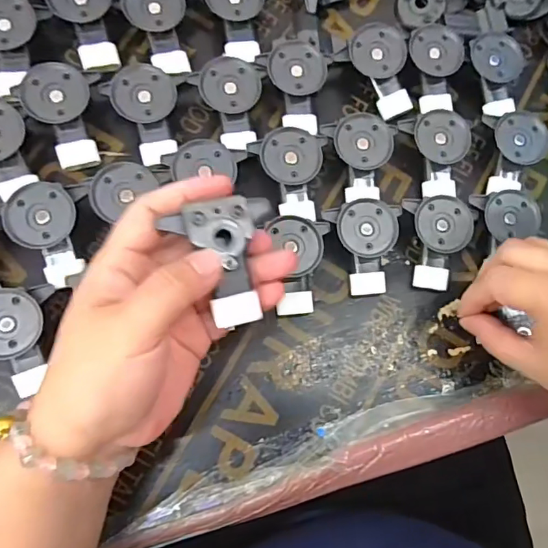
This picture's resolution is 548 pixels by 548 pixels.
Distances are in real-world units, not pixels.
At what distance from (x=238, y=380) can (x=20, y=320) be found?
0.141 metres

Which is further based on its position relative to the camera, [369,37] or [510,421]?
[369,37]

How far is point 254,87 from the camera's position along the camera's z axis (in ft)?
1.220

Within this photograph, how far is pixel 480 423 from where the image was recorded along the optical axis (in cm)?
32.8

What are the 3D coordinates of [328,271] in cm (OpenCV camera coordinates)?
(4.3, 0.0, 36.3)

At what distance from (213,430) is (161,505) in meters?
0.056

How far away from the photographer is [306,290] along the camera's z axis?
350 mm

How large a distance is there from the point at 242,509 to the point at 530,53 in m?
0.439

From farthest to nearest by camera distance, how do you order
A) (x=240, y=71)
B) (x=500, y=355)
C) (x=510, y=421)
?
(x=240, y=71), (x=510, y=421), (x=500, y=355)

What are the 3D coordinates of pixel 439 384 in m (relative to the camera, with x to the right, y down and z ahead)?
(0.125, 0.083, 0.344)

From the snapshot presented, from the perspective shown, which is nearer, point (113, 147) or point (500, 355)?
point (500, 355)

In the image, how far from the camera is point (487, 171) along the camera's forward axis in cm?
38.0

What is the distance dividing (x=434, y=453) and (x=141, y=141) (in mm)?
306

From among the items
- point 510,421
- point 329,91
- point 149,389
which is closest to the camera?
point 149,389

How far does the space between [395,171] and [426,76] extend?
3.13 inches

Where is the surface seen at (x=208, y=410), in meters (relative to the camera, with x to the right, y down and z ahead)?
(-0.042, 0.097, 0.340)

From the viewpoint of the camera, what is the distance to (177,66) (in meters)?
0.393

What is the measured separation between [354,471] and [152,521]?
137 mm

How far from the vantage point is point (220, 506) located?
322 mm

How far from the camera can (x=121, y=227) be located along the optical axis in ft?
0.856

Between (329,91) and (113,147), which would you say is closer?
(113,147)

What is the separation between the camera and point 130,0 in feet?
1.258

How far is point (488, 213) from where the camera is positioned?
1.147ft
